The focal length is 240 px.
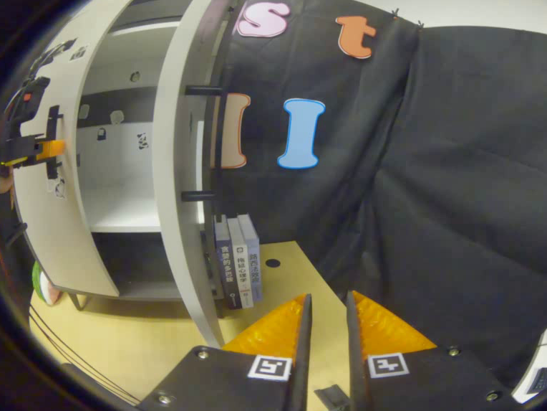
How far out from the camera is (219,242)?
1.710ft

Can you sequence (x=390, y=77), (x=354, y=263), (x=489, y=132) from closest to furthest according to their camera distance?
1. (x=489, y=132)
2. (x=390, y=77)
3. (x=354, y=263)

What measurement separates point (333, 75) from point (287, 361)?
3.193ft

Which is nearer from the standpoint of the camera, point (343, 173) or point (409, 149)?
point (409, 149)

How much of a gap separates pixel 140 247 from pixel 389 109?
1.102m

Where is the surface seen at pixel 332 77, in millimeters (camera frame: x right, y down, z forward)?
(206, -578, 759)

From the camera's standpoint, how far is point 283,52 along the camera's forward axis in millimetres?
689

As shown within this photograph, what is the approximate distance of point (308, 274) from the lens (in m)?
0.810

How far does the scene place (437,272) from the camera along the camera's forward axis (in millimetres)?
645

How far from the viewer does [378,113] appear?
823mm

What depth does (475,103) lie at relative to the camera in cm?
47.0

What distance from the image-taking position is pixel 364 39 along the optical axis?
67.8 centimetres

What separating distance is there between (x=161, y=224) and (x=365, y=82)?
969mm

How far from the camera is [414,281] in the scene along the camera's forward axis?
75.4 cm

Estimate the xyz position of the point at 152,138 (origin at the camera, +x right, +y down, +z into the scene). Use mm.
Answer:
(-81, -47, 129)

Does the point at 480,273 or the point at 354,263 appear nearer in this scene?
the point at 480,273

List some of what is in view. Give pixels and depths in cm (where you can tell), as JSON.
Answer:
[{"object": "black cloth wall", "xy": [476, 173], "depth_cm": 50.2}, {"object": "wooden floor", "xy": [118, 346]}]

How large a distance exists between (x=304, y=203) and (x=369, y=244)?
46.3cm
